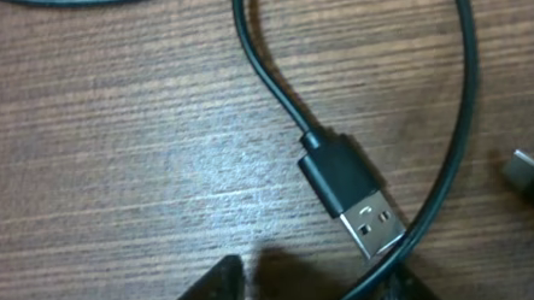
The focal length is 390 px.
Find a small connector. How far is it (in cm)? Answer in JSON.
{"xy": [344, 181], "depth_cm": 9.7}
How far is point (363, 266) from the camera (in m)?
0.104
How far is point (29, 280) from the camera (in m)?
0.116
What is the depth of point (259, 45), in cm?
11.2
